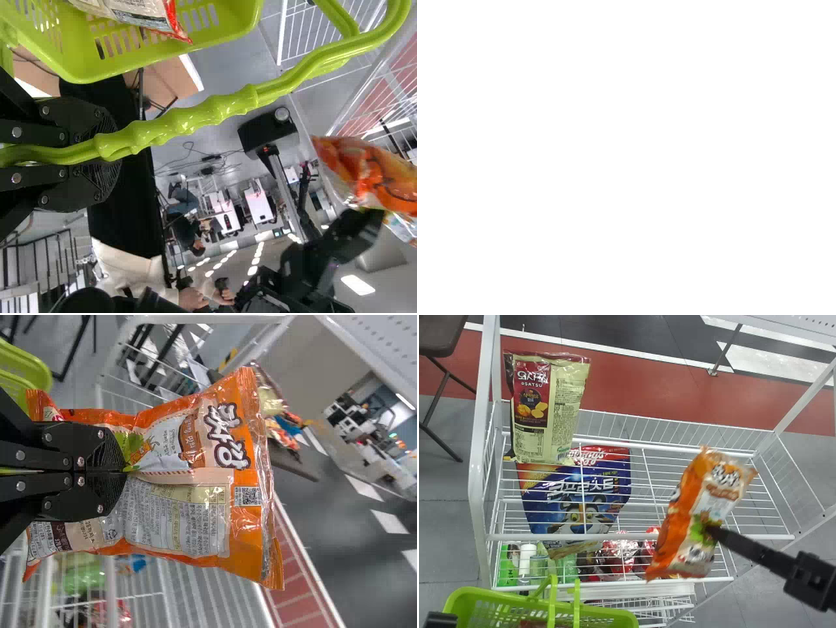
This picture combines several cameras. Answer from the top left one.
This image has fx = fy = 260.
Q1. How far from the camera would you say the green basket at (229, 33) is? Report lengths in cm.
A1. About 33.1 centimeters

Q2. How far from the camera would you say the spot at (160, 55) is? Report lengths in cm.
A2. About 34.3 centimeters

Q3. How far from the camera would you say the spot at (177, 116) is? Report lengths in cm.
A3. About 14.6 centimeters

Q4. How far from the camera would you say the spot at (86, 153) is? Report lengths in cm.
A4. About 14.7 centimeters

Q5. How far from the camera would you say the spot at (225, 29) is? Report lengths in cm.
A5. About 33.4 centimeters

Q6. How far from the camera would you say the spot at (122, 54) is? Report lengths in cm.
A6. About 34.6 centimeters

